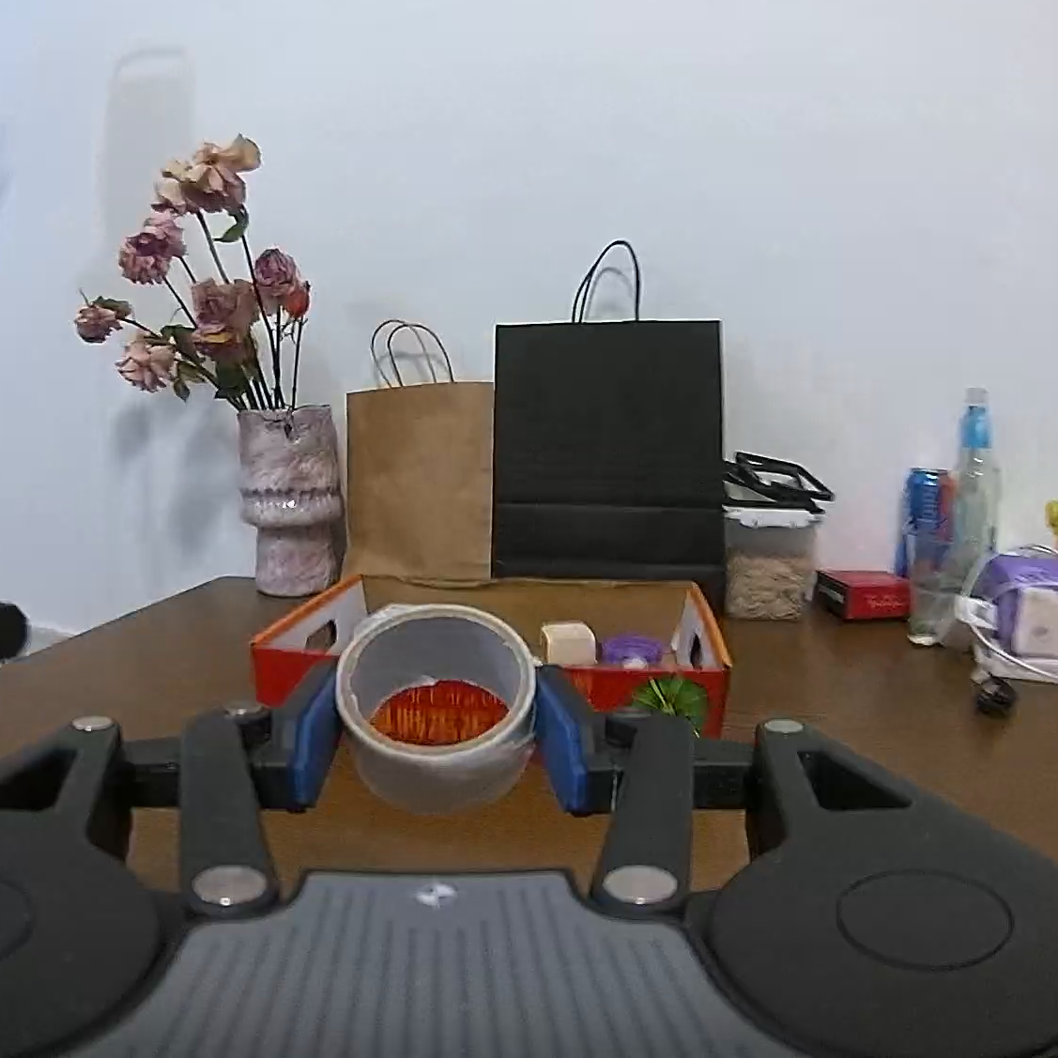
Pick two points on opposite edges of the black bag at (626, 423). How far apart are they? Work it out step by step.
Real span ~ 24.7 cm
Edges: (495, 422), (721, 425)
Span in the image = sqrt((721 - 495)**2 + (425 - 422)**2) = 226 px
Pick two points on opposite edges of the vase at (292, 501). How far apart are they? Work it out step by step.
Real span ~ 12.9 cm
Edges: (242, 505), (342, 498)
Span in the image = sqrt((342 - 242)**2 + (505 - 498)**2) = 100 px
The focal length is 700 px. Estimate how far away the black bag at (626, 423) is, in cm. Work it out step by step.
Distance = focal length * real span / span in the image = 700 * 24.7 / 226 = 76.5 cm
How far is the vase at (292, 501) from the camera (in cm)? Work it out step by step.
Distance = focal length * real span / span in the image = 700 * 12.9 / 100 = 90.3 cm
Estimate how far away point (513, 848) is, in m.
0.347
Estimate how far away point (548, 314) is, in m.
0.830
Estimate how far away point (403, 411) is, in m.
0.861
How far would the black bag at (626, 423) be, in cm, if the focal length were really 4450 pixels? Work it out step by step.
Distance = focal length * real span / span in the image = 4450 * 24.7 / 226 = 486.3 cm
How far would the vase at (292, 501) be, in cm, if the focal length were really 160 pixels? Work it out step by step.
Distance = focal length * real span / span in the image = 160 * 12.9 / 100 = 20.6 cm
